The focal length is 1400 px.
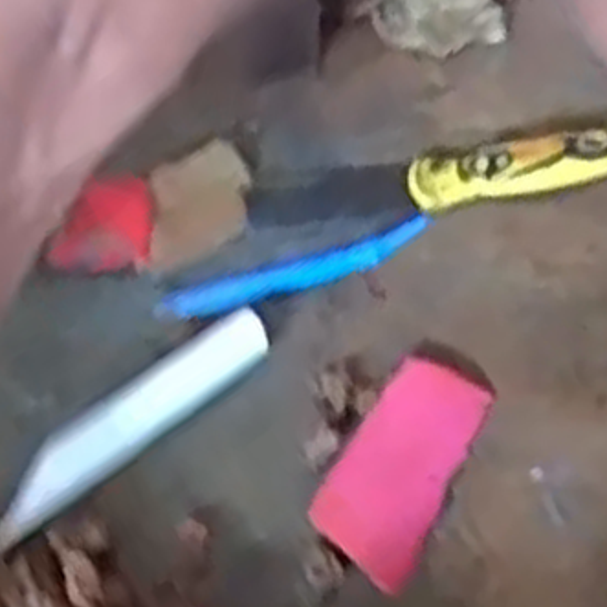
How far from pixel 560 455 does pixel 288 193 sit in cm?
19.8

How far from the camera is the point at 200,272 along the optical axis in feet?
2.197

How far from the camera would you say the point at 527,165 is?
69.4cm

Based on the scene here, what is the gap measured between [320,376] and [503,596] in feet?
0.431

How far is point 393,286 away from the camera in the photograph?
0.662 meters

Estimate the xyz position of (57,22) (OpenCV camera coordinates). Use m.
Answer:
(-0.063, -0.072, 0.365)

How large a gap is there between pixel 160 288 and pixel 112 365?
45 millimetres

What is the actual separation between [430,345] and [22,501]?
0.637 ft

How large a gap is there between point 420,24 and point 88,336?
25.8cm

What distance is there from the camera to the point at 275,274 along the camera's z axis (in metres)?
0.665

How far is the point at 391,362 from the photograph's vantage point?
639 millimetres

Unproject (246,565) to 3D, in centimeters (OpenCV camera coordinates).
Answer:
(-2.3, 10.5, 56.0)

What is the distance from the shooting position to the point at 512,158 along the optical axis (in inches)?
27.33

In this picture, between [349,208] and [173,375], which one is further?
[349,208]

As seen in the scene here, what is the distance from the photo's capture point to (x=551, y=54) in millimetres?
760

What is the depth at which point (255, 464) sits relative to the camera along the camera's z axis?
0.603 metres

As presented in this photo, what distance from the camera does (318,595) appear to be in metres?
0.558

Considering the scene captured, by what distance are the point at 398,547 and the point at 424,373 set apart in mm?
84

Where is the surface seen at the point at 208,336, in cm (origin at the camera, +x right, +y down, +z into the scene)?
(-4.2, 1.5, 62.3)
